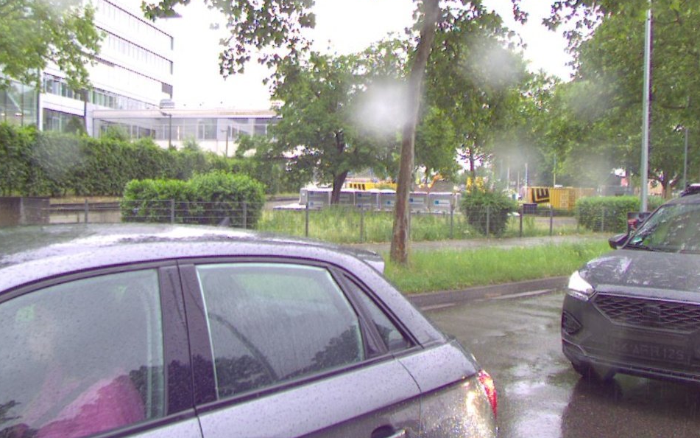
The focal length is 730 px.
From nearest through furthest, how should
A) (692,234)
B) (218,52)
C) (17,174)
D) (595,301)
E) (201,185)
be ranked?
1. (595,301)
2. (692,234)
3. (218,52)
4. (17,174)
5. (201,185)

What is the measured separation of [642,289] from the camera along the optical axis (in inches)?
225

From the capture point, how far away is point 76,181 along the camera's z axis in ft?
72.2

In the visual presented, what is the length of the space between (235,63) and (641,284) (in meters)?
9.95

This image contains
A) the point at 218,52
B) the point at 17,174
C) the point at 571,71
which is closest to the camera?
the point at 218,52

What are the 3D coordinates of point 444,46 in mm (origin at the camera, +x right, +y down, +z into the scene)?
(1948, -3526, 15771)

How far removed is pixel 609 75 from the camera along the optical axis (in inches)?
972

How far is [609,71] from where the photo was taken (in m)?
24.7

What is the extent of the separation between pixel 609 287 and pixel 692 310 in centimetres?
57

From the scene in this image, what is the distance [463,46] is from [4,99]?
5406 cm

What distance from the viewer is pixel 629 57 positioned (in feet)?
83.6

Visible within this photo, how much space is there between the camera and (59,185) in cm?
2085

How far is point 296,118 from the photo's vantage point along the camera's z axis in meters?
33.1

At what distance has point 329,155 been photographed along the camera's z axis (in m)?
37.4

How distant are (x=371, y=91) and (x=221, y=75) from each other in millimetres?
20801

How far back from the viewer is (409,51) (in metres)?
17.3

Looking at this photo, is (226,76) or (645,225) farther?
(226,76)

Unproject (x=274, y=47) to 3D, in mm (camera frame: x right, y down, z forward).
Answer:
(-1725, -3703, 16218)

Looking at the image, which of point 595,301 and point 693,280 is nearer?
point 693,280

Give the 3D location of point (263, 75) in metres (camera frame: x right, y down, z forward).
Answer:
(-1.80, -2.85, 14.90)

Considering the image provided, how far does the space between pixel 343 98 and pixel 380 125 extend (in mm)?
3391

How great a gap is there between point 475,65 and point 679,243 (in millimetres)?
12176

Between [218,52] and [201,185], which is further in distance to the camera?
[201,185]
